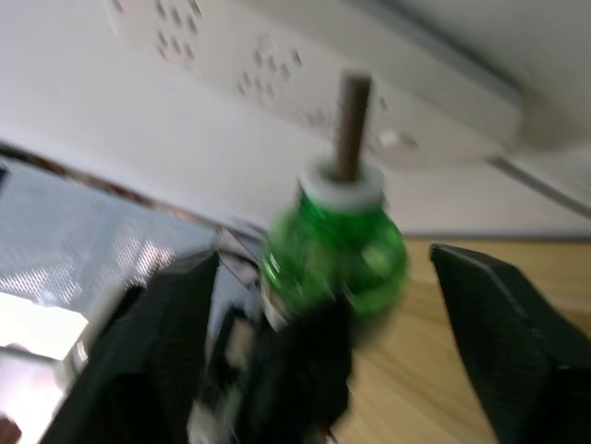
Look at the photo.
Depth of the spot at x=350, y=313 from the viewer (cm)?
It's about 9.4 cm away.
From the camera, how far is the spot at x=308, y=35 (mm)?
129 mm from the camera.
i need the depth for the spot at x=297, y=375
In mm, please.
99 mm, roughly.
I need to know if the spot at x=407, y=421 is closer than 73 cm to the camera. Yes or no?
Yes.
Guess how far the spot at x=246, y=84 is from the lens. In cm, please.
Depth: 16.8 cm.
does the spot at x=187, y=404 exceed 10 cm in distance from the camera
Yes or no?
No.
